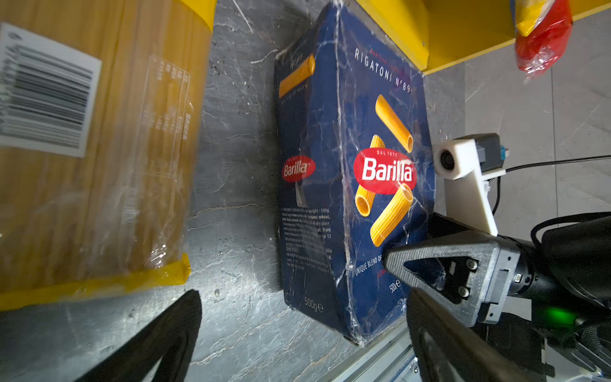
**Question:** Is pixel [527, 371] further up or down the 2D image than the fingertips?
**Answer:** down

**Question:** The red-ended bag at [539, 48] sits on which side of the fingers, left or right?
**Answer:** right

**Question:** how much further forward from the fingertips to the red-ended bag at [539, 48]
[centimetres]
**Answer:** 20.9 cm

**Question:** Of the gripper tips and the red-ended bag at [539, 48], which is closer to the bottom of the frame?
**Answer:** the gripper tips

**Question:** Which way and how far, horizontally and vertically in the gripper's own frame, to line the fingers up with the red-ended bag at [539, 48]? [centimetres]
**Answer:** right by 26.4 cm / up by 10.4 cm

